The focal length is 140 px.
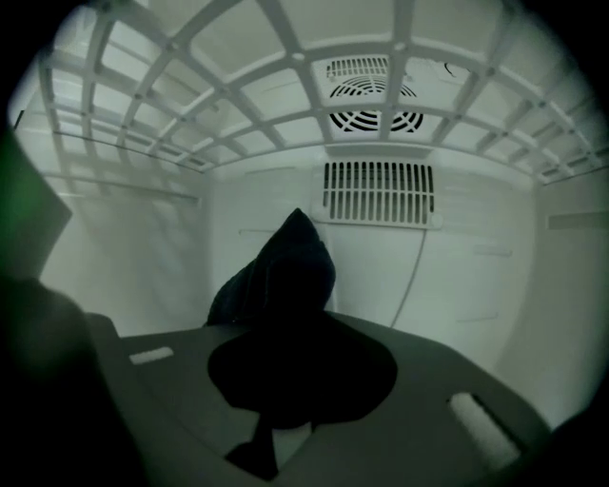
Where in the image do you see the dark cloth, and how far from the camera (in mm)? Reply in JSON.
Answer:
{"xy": [282, 277], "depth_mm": 100}

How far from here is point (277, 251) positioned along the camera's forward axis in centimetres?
10.3

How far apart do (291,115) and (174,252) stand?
0.505 feet

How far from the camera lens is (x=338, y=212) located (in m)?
0.112

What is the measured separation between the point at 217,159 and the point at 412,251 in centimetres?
18.6

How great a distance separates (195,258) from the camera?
0.134m

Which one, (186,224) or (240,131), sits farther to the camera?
(186,224)

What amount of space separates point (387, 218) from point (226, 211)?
156 millimetres

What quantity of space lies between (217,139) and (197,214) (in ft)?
0.293

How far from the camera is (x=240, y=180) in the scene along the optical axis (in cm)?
14.0

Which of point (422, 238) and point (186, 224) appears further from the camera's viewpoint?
point (186, 224)

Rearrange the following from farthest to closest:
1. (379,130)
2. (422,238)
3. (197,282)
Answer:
(197,282) → (422,238) → (379,130)

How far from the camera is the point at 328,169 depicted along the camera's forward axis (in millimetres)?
113

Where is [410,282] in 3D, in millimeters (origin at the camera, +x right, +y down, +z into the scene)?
(80, 32, 96)

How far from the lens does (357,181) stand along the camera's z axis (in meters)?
0.107

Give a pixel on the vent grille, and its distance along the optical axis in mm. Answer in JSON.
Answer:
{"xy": [378, 194], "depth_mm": 102}

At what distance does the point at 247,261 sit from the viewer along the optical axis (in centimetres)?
13.6

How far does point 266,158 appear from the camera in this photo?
0.131 m

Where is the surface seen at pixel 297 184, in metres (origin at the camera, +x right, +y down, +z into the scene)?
(-0.009, -0.050, 0.122)
